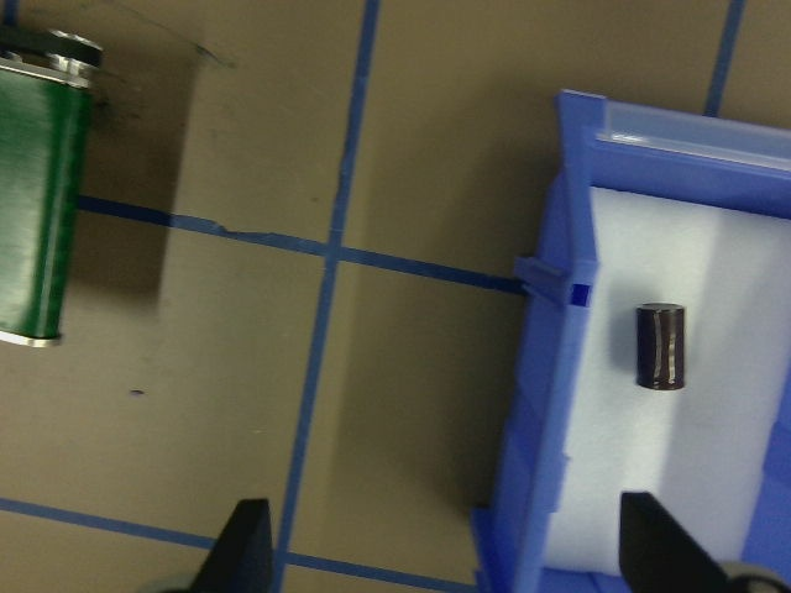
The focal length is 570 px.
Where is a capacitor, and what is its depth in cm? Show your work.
Pixel: (661, 347)
Edge pixels: (660, 303), (660, 389)
Apparent size = 389 - 303 = 86 px
Physical size ≈ 5.8 cm
Depth = focal length × physical size / apparent size = 570 × 5.8 / 86 = 38.4 cm
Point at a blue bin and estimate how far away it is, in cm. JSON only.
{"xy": [553, 371], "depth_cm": 29.5}
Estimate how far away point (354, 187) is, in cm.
39.6
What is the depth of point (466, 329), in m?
0.410
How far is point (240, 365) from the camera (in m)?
0.416
